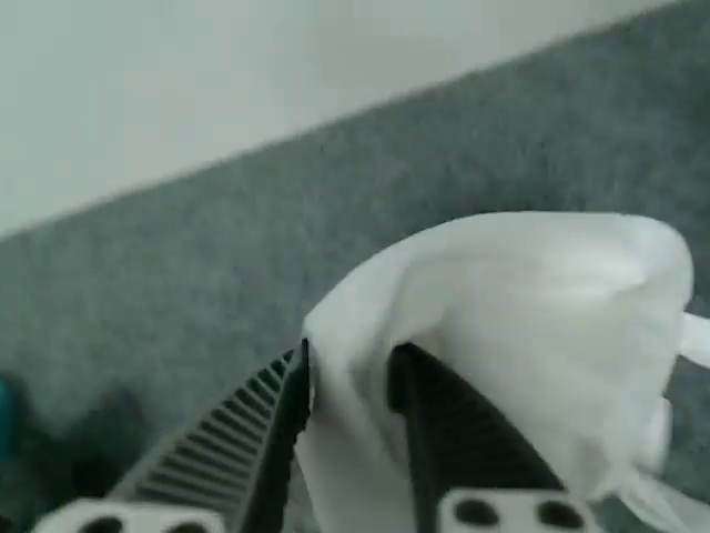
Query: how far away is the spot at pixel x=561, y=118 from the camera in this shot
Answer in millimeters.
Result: Around 360 mm
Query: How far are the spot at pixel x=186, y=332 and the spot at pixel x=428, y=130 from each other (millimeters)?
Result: Around 229 mm
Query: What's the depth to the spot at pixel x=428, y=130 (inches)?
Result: Around 14.6 in
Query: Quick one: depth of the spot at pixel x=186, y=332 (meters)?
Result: Around 0.365 m
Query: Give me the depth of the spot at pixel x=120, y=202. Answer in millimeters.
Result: Around 406 mm
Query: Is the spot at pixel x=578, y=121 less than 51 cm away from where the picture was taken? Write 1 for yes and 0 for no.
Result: 1
